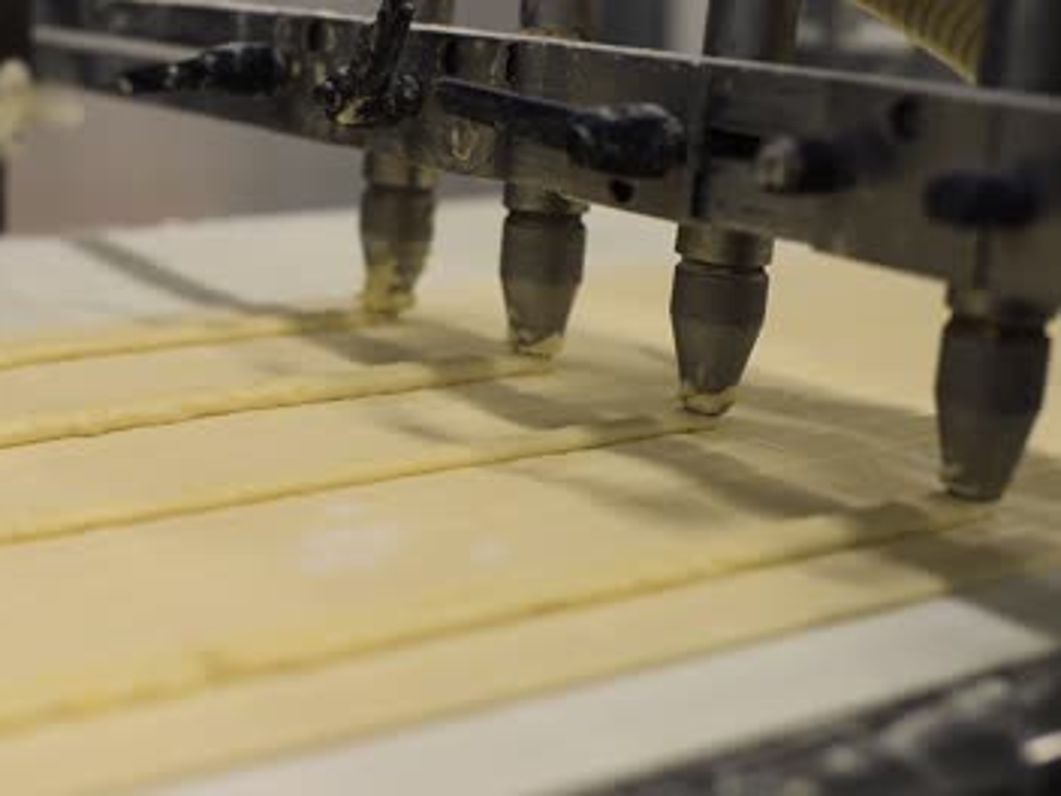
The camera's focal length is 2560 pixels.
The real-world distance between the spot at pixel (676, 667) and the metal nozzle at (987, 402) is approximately 16 cm.
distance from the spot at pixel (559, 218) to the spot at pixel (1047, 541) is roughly 27 cm
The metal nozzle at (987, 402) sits 85 cm from the camera.
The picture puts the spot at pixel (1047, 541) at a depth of 87 cm.
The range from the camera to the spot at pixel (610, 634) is 79 cm.
